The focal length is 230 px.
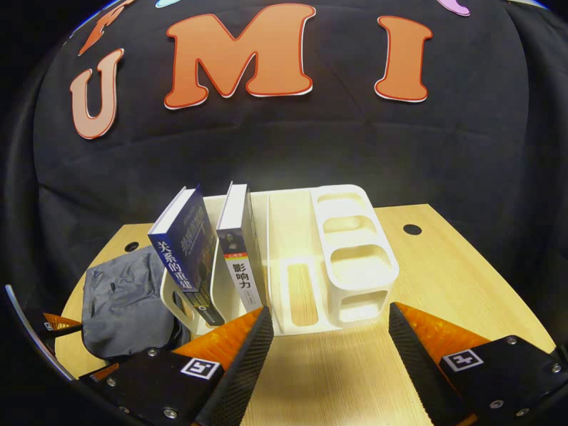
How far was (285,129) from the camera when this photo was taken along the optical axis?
0.500m

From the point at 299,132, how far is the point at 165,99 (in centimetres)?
35.2

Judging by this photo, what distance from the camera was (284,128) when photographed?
49.8 centimetres

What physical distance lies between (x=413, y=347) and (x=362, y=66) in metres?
0.559

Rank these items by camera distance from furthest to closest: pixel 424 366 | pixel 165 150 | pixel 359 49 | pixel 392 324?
1. pixel 165 150
2. pixel 359 49
3. pixel 392 324
4. pixel 424 366

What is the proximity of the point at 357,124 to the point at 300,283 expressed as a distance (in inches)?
16.98

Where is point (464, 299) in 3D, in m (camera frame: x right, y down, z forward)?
(0.354, 0.202, 0.319)

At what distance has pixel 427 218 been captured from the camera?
0.573 metres

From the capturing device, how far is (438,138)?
0.486 meters

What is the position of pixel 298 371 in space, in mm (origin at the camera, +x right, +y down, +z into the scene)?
(10, 283, 279)

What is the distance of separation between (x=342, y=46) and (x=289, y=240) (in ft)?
1.672

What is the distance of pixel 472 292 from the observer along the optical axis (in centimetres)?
32.7

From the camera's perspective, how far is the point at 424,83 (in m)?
0.398

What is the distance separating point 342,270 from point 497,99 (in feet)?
2.419

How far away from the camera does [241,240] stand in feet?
0.810

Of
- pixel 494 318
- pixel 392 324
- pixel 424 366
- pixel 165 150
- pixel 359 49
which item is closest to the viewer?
pixel 424 366

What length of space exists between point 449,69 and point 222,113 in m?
0.600

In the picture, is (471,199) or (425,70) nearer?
(425,70)

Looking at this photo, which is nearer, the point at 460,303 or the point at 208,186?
the point at 460,303

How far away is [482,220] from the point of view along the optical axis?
2.007ft

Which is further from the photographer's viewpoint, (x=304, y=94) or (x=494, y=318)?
(x=304, y=94)

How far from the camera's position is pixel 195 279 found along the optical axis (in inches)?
11.42

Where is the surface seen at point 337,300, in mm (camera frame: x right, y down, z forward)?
(71, 139, 289)
